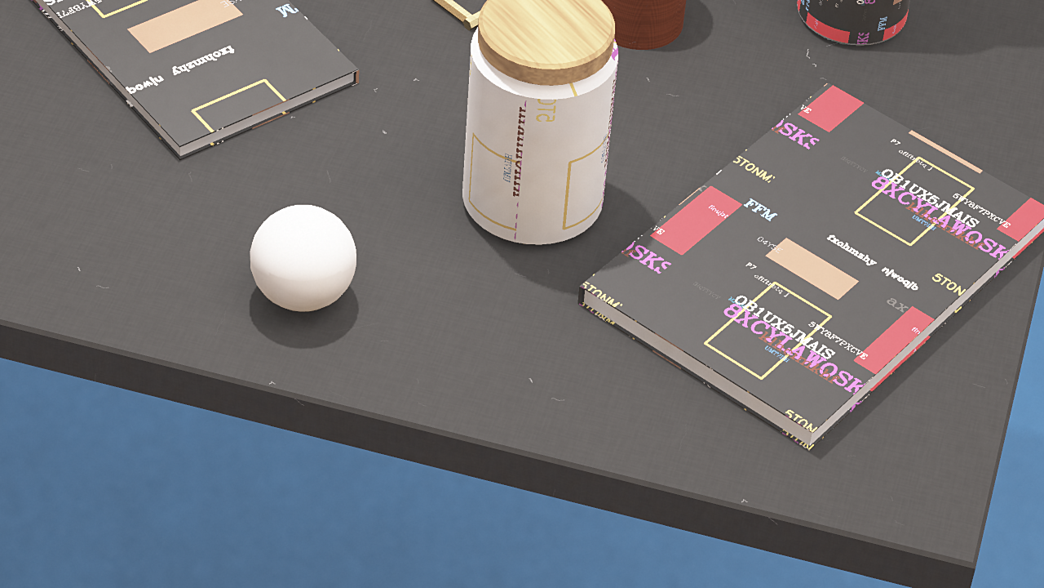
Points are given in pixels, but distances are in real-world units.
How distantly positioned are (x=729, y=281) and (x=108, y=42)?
39.3 cm

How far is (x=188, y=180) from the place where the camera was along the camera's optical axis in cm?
164.9

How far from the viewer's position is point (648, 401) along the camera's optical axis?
5.089 ft

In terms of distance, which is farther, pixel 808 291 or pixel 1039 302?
pixel 1039 302

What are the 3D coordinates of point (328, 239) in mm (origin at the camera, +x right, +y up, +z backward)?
(-101, 28, -1549)

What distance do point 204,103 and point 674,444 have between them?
1.148ft

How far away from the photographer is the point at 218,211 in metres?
1.63

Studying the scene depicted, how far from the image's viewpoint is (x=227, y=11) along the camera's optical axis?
68.33 inches

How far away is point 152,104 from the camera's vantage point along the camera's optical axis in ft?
5.50

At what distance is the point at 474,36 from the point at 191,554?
1117mm

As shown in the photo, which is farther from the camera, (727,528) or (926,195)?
(926,195)

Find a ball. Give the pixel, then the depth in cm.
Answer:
[303, 258], 154.3 cm

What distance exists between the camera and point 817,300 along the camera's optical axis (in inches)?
62.60

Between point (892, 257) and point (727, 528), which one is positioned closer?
point (727, 528)

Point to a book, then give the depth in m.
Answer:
(815, 263), 1.610 m

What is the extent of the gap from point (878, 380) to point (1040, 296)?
1.35 m

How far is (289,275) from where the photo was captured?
1.54 meters

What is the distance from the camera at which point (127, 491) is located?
2.65 metres

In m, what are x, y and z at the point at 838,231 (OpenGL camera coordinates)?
(0.173, 0.034, -1.629)
